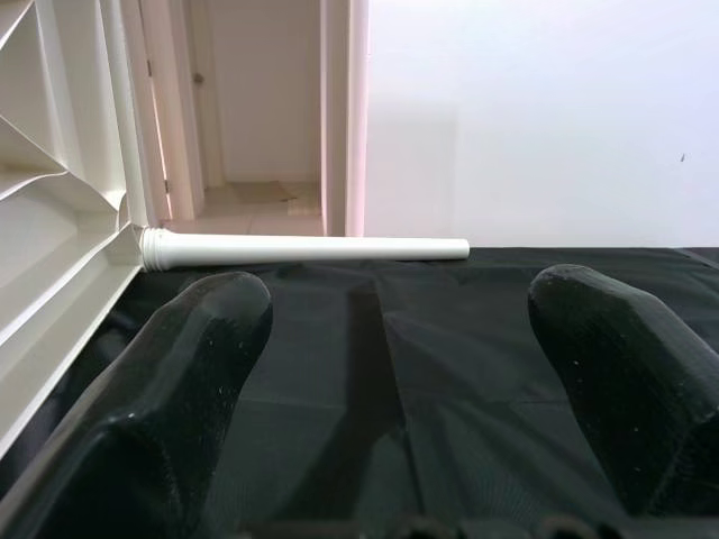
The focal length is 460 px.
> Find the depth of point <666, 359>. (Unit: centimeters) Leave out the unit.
6.4
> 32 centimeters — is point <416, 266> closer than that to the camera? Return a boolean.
False
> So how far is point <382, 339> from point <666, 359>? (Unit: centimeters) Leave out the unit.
34.4
